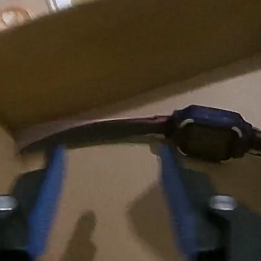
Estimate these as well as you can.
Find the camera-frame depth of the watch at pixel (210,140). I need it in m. 0.195 m
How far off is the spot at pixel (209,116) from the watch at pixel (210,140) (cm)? 1.8 cm
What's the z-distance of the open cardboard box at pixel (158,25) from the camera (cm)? 15.1 cm
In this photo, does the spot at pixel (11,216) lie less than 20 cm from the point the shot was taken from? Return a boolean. True
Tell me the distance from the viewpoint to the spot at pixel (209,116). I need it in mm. 186 mm
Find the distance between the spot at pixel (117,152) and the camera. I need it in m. 0.210 m
